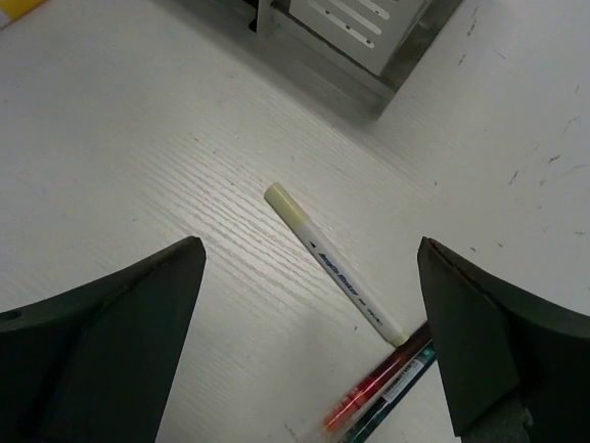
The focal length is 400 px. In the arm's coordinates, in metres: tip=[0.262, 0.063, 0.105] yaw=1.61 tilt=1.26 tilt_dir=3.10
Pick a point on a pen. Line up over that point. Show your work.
Pen: pixel (319, 246)
Spot straight below the gripper: (279, 287)
Offset right in the picture ≈ 0.023 m
Offset up in the picture ≈ 0.026 m
Picture right, in the arm's axes = (cos(yaw), sin(yaw)) = (cos(1.61), sin(1.61)) = (-0.039, 0.999)
Picture up, in the arm's axes = (-sin(yaw), cos(yaw)) = (-0.999, -0.039)
Move = offset right * picture right + offset up * picture up = 0.023 * (-0.039, 0.999) + 0.026 * (-0.999, -0.039) = (-0.027, 0.022) m
Goal = tip + move = (0.262, 0.063) + (-0.027, 0.022) = (0.235, 0.085) m
Distance to move = sqrt((-0.027)^2 + 0.022^2) = 0.035 m
Lined up already (within 0.02 m)? 0.035 >= 0.02, so no
